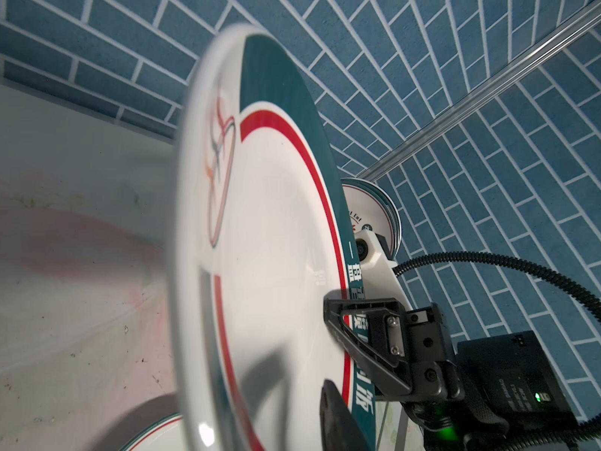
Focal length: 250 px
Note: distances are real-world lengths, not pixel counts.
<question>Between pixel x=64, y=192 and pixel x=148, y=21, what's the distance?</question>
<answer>21.7 cm.</answer>
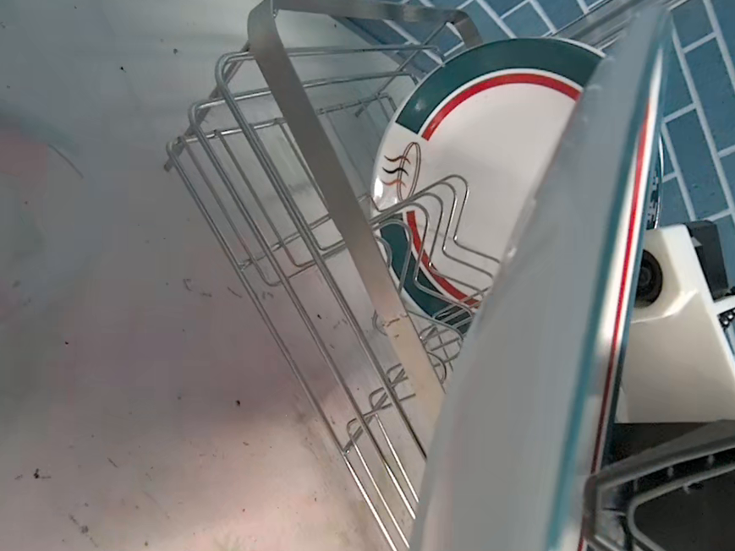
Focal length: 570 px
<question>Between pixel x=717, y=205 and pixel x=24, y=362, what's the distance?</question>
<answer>71.8 cm.</answer>
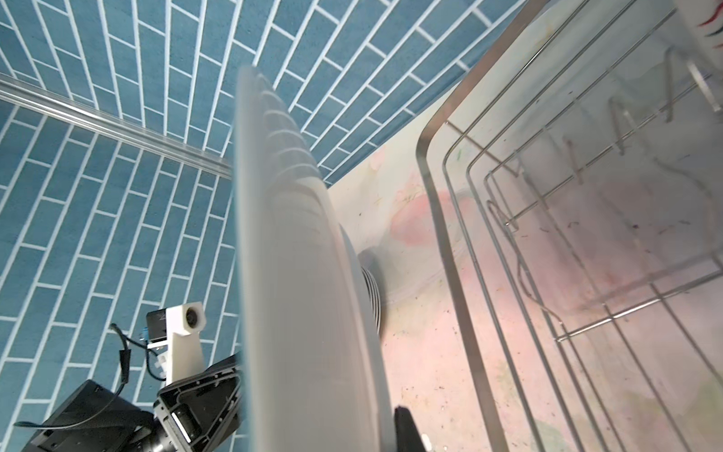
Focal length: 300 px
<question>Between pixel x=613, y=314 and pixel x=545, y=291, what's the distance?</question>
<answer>5.4 cm.</answer>
